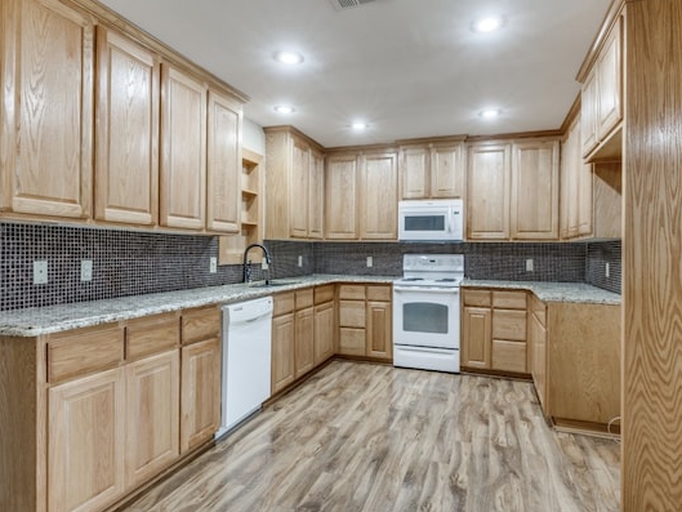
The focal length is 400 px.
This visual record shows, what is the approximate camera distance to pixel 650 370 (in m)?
1.70

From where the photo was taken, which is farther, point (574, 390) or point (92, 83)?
point (574, 390)

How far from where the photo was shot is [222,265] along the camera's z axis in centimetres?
352

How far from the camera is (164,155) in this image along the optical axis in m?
2.45

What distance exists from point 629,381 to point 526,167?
2.75m

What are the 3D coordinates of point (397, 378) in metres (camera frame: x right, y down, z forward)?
(0.56, 1.19, 3.81)

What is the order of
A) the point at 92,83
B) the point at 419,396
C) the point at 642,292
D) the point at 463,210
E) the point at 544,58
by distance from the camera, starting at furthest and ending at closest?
the point at 463,210, the point at 419,396, the point at 544,58, the point at 92,83, the point at 642,292

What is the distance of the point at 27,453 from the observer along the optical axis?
62.2 inches

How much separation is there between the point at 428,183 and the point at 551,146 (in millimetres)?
1267

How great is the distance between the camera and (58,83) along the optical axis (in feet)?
6.12

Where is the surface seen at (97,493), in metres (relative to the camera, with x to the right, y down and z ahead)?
(-1.05, 1.03, 1.80)

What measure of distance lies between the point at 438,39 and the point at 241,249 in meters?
2.47

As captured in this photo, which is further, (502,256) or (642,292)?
(502,256)

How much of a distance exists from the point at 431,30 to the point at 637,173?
1.27 metres

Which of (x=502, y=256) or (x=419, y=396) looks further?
(x=502, y=256)

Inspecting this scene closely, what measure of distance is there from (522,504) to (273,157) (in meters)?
3.46

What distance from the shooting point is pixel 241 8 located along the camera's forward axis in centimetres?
202

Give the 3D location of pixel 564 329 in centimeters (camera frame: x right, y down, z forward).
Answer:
(154, 51, 264)

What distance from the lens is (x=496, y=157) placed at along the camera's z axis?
13.4ft

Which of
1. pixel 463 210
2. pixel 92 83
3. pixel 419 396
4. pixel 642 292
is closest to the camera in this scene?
pixel 642 292

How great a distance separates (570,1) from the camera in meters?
1.84

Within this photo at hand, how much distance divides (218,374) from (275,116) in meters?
2.33

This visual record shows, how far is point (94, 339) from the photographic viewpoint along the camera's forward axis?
5.83ft
